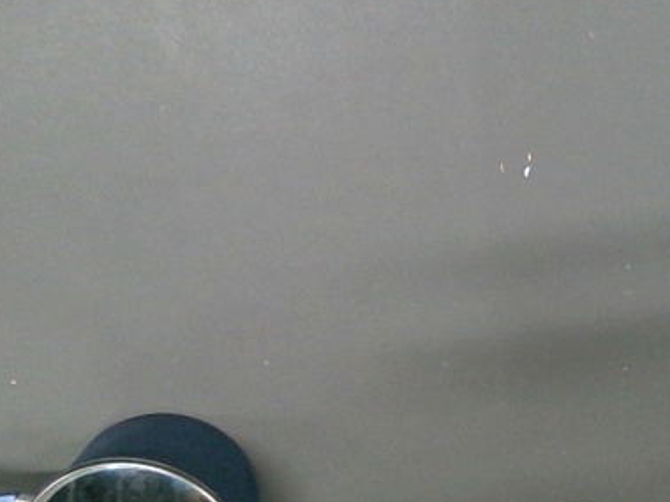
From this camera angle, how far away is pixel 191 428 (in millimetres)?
559

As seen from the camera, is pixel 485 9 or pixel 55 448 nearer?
pixel 485 9

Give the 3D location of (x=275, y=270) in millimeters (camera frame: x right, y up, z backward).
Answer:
(-44, -16, -537)

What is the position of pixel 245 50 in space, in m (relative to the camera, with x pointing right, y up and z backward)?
(-0.062, 0.142, -0.502)

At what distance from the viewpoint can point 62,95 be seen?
0.521 meters

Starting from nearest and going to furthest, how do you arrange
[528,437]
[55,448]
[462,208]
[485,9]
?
[485,9] < [462,208] < [528,437] < [55,448]

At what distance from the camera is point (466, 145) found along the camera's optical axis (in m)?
0.503

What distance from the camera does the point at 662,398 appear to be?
534 millimetres

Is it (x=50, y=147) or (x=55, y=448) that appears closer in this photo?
(x=50, y=147)

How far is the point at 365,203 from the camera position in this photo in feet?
1.704

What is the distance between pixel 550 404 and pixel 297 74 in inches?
12.87

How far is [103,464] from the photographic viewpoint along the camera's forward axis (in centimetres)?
49.9

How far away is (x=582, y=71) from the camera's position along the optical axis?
483 mm

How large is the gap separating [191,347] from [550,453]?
310 mm

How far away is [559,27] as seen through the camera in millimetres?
477

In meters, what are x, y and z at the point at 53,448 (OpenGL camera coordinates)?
(-0.235, -0.167, -0.588)

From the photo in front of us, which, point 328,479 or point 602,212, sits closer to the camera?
point 602,212

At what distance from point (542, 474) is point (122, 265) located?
38.4 centimetres

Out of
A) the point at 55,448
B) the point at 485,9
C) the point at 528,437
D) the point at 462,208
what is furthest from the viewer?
the point at 55,448

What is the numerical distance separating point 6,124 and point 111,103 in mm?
81

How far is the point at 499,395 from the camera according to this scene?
54.5cm

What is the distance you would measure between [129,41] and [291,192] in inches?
6.07

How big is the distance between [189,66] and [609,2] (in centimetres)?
30.0
